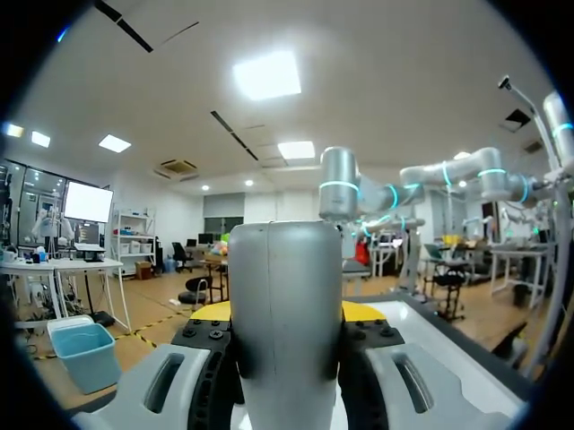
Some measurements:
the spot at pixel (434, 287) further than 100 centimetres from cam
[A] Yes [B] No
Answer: [A]
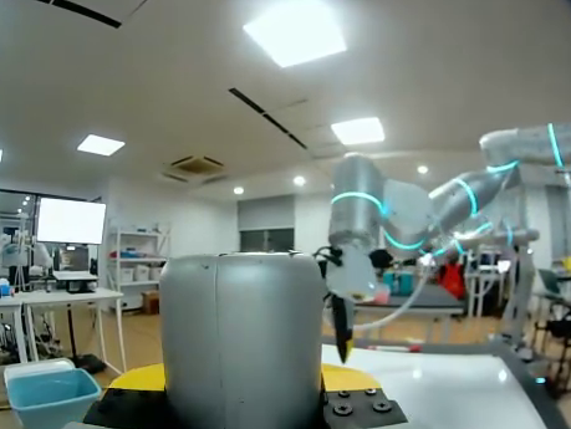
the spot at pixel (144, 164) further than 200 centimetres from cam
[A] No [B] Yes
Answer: [B]
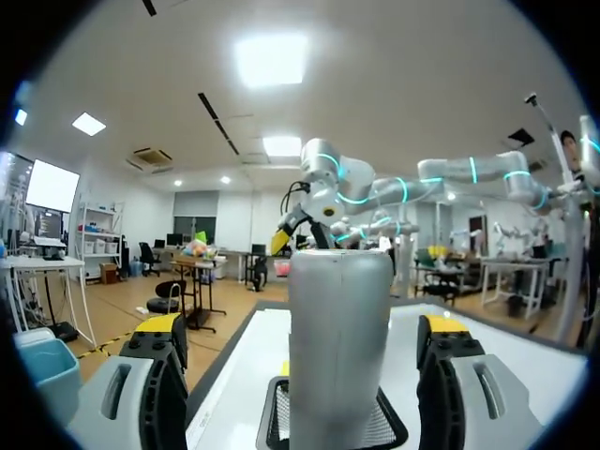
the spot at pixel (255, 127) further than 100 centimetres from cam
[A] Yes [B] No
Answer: [A]
